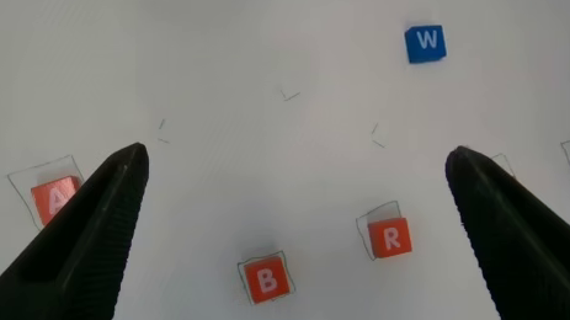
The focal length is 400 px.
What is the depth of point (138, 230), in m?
0.31
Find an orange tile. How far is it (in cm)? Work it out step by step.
Location: (389, 233)
Endpoints: (370, 242), (409, 234)
Apparent size = √((409 - 370)² + (242 - 234)²) = 40 px
True size ≈ 3.3 cm
Distance = focal length · true size / apparent size = 400 · 3.3 / 40 = 33.0 cm
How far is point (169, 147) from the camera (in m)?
0.32
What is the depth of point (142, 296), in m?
0.31
